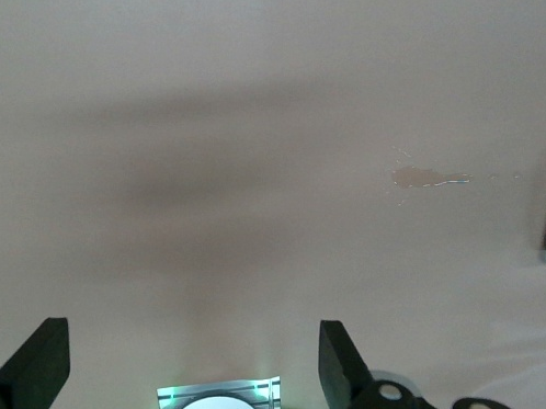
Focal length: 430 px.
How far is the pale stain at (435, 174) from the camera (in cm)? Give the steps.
Physical span ≈ 9.8 cm
Edges: (393, 177), (463, 173)
Apparent span = √((463 − 393)² + (177 − 173)²) = 70 px
Distance = focal length × physical span / apparent span = 430 × 9.8 / 70 = 60.2 cm
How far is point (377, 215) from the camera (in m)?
0.581
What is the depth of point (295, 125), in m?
0.528
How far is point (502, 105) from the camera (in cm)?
53.9
